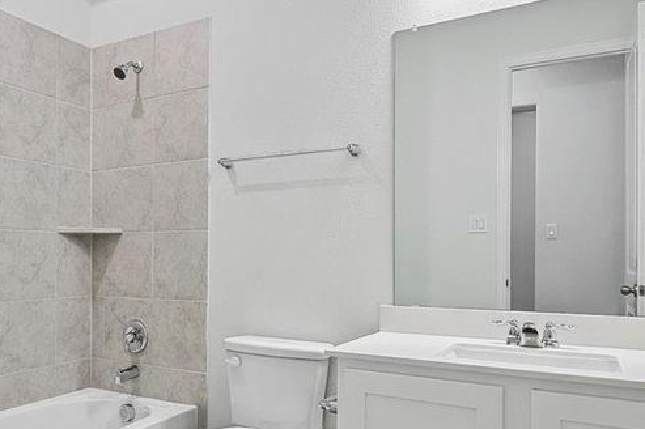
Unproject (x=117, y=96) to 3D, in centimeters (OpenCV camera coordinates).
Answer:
(-105, -60, 297)

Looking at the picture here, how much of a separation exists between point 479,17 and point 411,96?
0.35 metres

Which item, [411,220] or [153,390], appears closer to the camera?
[411,220]

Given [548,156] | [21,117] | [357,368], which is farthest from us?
[21,117]

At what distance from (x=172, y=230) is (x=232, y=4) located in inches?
42.4

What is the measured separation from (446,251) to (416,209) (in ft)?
0.63

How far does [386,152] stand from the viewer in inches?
94.6

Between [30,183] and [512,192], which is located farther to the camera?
[30,183]

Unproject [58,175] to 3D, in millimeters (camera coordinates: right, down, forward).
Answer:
(-1302, -191, 2818)

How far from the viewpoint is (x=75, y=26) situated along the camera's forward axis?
2.97m

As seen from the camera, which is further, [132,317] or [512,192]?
[132,317]

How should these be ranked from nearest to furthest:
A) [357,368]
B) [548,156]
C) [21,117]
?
[357,368]
[548,156]
[21,117]

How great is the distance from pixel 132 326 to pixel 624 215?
211cm

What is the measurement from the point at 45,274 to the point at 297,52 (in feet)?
5.10

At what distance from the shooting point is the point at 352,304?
7.94ft

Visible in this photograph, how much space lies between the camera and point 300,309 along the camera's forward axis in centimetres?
253

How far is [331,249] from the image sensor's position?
8.13 feet

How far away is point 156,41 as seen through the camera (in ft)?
9.48

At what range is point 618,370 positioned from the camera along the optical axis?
1664mm

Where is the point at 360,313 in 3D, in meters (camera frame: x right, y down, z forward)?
(0.14, 0.39, 2.40)

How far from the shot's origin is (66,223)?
2.85 metres

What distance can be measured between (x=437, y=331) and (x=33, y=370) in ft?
5.99

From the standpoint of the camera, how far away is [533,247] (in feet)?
7.08
